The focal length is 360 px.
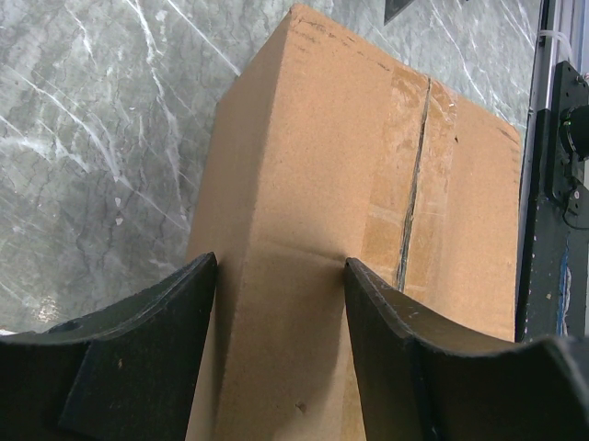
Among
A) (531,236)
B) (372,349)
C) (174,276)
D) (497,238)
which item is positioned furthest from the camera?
(531,236)

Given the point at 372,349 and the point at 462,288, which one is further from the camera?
the point at 462,288

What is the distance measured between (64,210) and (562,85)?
0.562m

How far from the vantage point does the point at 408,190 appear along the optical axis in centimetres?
16.7

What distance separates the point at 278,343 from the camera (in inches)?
5.07

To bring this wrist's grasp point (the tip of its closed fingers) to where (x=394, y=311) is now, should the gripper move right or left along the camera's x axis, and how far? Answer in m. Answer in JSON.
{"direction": "right", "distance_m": 0.031}

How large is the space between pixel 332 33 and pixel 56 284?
0.181 m

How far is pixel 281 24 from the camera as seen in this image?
0.152m

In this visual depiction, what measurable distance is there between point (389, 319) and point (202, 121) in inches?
7.41

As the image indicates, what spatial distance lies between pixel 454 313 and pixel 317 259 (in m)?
0.081

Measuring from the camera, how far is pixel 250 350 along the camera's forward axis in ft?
0.405

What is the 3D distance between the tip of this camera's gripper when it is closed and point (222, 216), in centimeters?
3.6

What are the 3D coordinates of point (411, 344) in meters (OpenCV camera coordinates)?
(0.022, 0.022, 0.066)

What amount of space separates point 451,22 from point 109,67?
0.341 m

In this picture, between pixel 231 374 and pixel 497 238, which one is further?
pixel 497 238

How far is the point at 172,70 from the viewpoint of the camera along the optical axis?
0.737 feet

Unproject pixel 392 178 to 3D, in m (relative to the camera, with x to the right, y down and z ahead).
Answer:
(0.045, -0.020, 0.163)

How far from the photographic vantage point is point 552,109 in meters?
0.446

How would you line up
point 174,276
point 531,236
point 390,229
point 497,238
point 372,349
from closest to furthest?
1. point 372,349
2. point 174,276
3. point 390,229
4. point 497,238
5. point 531,236

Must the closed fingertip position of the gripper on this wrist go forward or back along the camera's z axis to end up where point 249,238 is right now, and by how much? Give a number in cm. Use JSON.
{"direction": "back", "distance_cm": 2.1}

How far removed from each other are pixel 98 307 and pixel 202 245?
66 millimetres

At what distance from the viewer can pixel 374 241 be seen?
0.510 ft

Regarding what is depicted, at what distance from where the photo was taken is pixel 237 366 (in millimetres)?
121

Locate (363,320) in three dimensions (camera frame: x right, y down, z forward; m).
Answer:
(0.021, 0.029, 0.107)

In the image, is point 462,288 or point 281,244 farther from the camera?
point 462,288

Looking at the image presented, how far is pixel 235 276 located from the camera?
13.1 cm

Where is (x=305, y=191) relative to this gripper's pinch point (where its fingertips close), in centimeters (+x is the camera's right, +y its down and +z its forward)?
(1.0, -3.0, -0.9)
